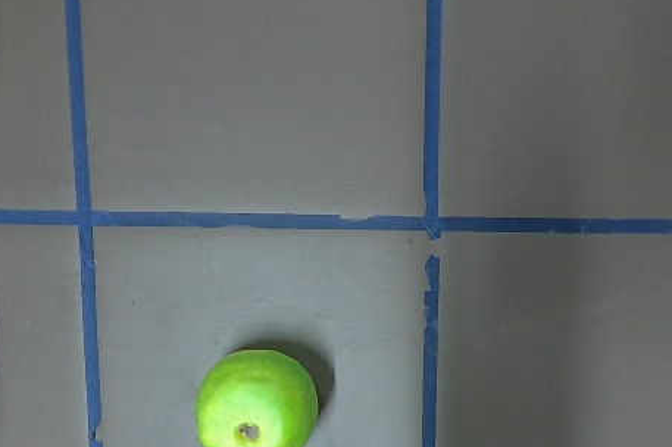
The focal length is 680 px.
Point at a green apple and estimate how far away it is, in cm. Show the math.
Pixel: (255, 405)
Endpoints: (196, 410), (318, 410)
Span in pixels = 318 - 196 = 122 px
True span ≈ 7.7 cm
Depth = focal length × true span / span in pixels = 680 × 7.7 / 122 = 42.9 cm
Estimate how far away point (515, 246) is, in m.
0.47
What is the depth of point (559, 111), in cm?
45.4
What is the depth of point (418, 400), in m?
0.49
